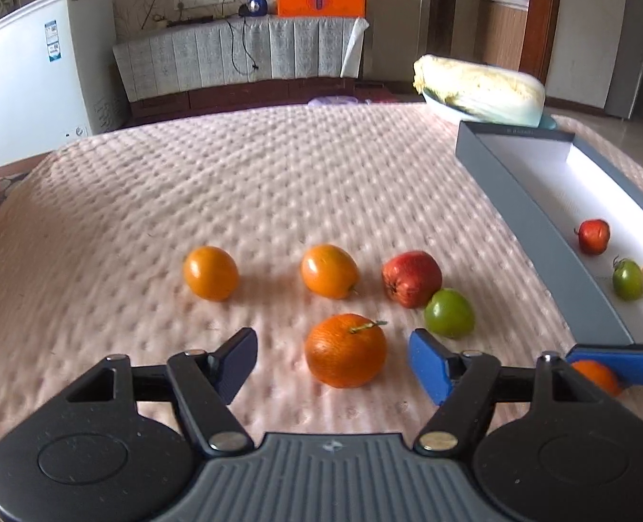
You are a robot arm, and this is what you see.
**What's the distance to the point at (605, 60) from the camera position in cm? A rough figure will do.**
187 centimetres

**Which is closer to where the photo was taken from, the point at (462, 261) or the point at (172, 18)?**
the point at (462, 261)

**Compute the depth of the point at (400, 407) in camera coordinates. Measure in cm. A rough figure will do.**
16 centimetres

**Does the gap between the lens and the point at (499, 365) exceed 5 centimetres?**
yes

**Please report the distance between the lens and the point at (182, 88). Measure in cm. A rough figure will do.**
152 centimetres

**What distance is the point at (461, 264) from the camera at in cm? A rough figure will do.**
24 centimetres

